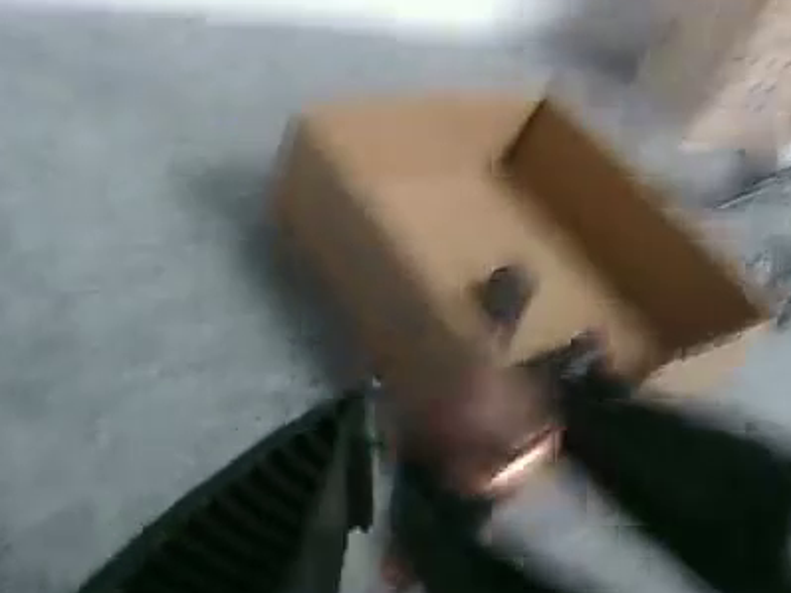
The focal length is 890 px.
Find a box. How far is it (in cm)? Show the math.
Position in the image: (409, 197)
Edges: (292, 242), (700, 242)
Apparent size = 700 − 292 = 408 px
Physical size ≈ 17.1 cm
Depth = focal length × physical size / apparent size = 890 × 17.1 / 408 = 37.3 cm
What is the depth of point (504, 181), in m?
0.45
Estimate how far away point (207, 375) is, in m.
0.30
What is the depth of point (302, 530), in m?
0.10
